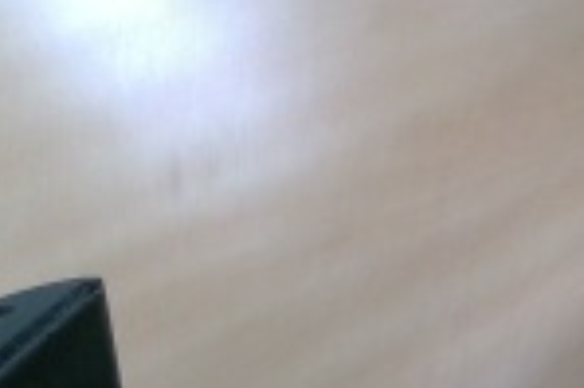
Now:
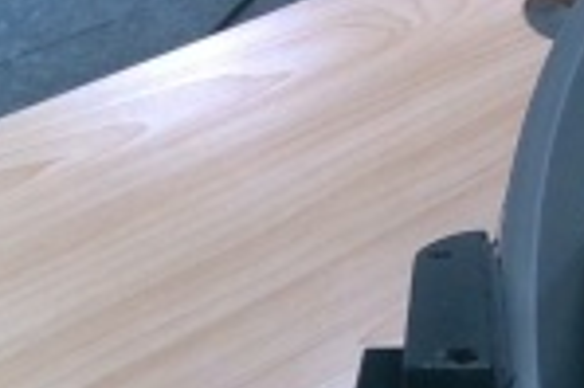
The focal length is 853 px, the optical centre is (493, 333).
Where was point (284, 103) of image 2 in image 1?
out of view
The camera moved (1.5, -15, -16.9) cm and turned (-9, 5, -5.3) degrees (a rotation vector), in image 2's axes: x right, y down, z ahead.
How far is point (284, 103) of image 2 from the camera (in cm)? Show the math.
Match in image 1: out of view, so can't triangulate
Estimated depth ≈ 47.4 cm
